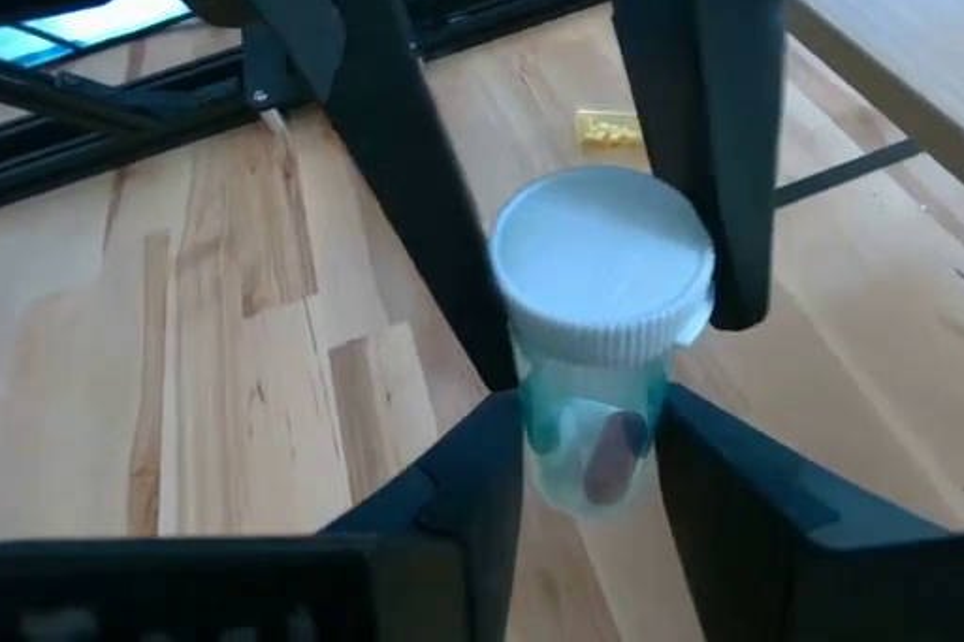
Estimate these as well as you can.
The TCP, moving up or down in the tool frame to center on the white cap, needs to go 0.04 m up.
